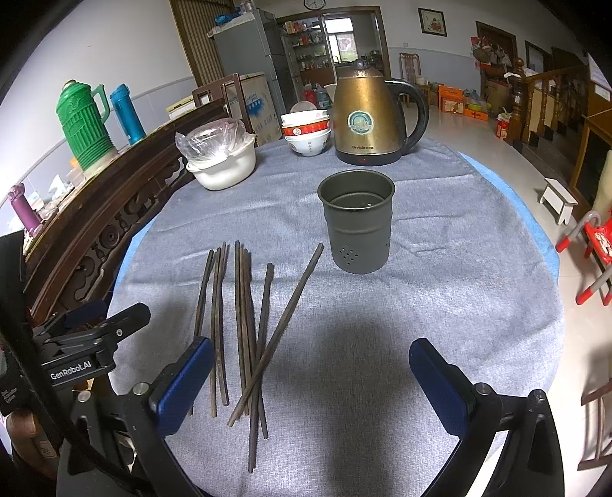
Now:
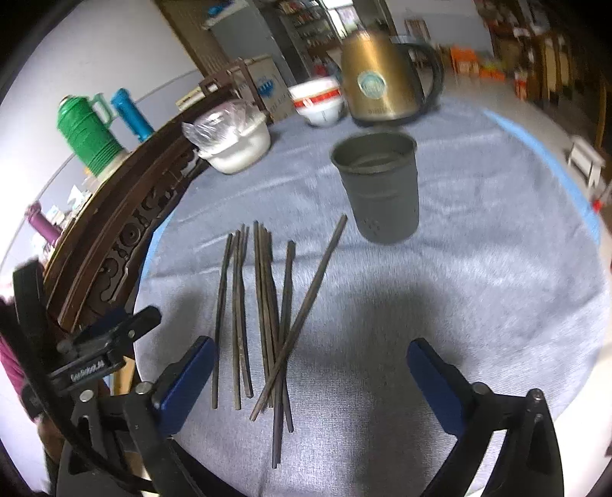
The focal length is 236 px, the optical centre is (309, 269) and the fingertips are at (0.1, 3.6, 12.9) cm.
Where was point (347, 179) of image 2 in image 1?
[329, 213]
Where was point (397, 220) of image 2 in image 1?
[369, 253]
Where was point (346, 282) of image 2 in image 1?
[320, 305]
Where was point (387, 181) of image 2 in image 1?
[364, 218]
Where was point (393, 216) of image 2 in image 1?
[366, 249]
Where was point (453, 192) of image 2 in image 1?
[422, 229]
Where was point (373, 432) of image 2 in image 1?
[343, 439]
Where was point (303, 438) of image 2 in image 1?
[277, 444]
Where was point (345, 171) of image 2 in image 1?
[328, 206]
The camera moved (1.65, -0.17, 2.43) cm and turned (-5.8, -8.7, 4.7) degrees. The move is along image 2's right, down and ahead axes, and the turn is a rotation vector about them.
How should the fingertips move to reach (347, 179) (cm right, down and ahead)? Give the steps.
In image 1: (329, 213)
Lens distortion: too large to triangulate
Depth by eye ≈ 19.2 cm
Right of the camera ≈ 3.3 cm
Down from the camera ≈ -7.9 cm
Offset = (right, down, depth) − fingertips = (3.3, -7.9, 19.2) − (0.1, 3.6, 12.9) = (3.2, -11.5, 6.3) cm
If I closed now, would that point be between the fingertips? no
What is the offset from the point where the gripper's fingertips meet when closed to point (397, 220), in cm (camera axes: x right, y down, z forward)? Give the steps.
In image 1: (369, 253)
Lens distortion: too large to triangulate
Depth by eye ≈ 21.9 cm
Right of the camera ≈ 8.7 cm
Down from the camera ≈ -4.9 cm
Offset = (right, down, depth) − fingertips = (8.7, -4.9, 21.9) − (0.1, 3.6, 12.9) = (8.6, -8.5, 9.0) cm
If I closed now, would that point be between the fingertips? no
